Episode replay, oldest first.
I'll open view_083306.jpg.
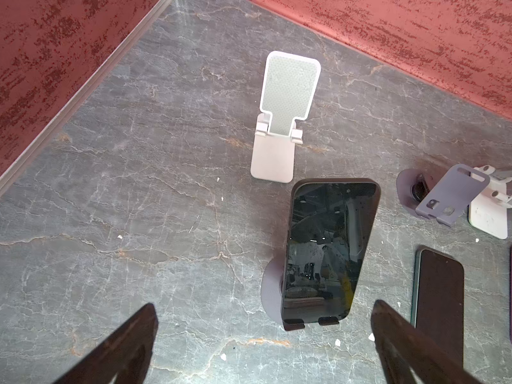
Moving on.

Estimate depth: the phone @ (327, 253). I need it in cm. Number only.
18.5
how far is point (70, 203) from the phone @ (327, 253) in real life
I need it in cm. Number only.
32.4
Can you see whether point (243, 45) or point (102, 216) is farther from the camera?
point (243, 45)
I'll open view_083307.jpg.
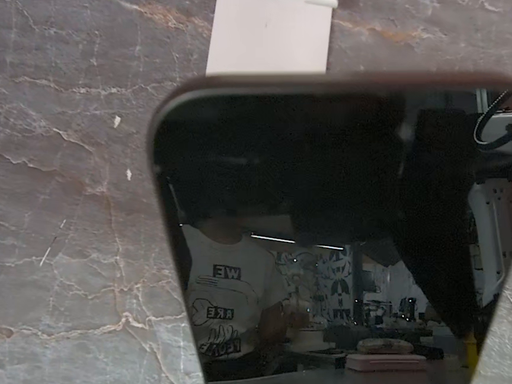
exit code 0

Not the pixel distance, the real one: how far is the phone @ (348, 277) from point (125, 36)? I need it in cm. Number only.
22.1
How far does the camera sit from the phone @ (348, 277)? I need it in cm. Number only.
8.0
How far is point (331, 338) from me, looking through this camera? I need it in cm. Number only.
8.9
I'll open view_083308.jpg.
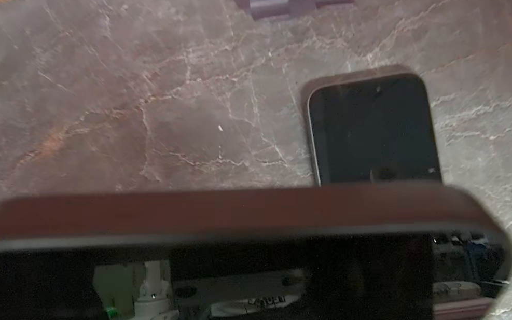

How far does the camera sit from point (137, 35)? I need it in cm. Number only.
22.6
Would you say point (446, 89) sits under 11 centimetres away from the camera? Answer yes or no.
no
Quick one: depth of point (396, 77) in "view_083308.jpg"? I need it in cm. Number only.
21.9
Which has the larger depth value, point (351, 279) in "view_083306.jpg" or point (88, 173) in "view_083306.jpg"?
point (88, 173) in "view_083306.jpg"
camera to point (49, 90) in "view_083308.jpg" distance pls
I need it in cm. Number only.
21.8
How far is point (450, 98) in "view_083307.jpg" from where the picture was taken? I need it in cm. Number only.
6.3
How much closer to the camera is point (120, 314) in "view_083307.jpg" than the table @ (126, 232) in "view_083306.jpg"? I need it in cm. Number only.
6.9
